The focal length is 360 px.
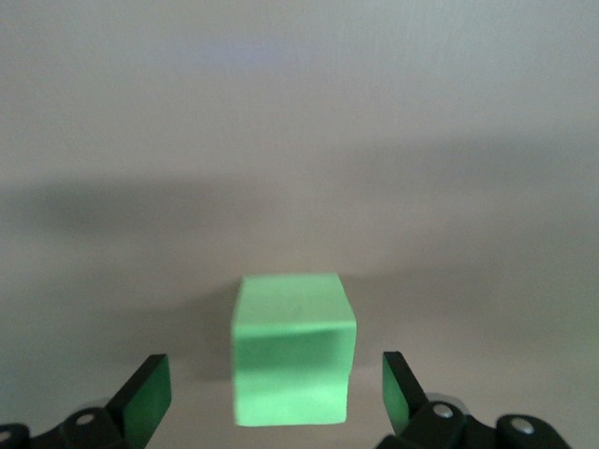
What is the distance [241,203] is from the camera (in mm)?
210

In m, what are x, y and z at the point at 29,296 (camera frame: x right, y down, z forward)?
(-0.165, 0.043, 0.217)

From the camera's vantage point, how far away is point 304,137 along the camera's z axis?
20.1 cm

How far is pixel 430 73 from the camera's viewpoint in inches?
7.68

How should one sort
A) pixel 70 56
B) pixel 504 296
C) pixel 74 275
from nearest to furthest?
pixel 70 56
pixel 74 275
pixel 504 296

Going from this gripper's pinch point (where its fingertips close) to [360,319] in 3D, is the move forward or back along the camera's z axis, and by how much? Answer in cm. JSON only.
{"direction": "forward", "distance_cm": 7.4}

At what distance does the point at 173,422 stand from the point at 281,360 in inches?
5.51

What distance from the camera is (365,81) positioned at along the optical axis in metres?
0.194

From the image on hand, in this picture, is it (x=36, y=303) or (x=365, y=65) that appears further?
(x=36, y=303)

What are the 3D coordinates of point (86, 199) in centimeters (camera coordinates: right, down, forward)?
(-12.0, -1.5, 20.0)

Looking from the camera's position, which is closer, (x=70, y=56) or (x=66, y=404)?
(x=70, y=56)

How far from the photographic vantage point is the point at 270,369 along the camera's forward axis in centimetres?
17.0

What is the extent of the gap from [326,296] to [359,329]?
0.059m

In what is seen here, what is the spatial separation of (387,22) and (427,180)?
8.8 centimetres

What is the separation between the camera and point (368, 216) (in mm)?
217

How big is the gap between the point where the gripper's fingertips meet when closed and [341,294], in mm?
53

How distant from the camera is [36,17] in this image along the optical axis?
172 mm

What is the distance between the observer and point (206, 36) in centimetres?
17.9

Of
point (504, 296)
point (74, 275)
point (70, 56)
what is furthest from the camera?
point (504, 296)

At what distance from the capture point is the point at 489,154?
0.692 ft

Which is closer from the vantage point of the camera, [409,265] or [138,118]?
[138,118]

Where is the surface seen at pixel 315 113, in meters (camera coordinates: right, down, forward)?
(0.008, -0.061, 0.197)

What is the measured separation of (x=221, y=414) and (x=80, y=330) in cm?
11.2

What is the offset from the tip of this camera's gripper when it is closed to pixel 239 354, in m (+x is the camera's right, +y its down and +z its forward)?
(-0.018, 0.000, 0.003)

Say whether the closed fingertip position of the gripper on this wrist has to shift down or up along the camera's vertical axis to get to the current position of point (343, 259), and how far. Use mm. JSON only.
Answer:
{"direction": "up", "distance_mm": 39}

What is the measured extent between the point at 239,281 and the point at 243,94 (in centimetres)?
10.8
